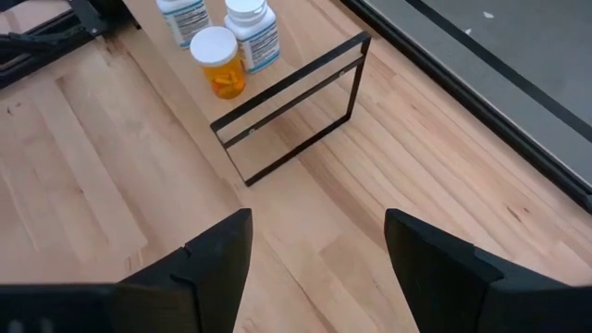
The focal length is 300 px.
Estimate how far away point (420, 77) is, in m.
0.524
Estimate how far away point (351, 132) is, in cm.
49.0
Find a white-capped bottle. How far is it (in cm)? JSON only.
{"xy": [250, 19], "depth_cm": 28.9}
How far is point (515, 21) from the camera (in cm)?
161.9
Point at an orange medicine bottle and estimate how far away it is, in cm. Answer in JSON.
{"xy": [215, 45], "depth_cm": 29.0}
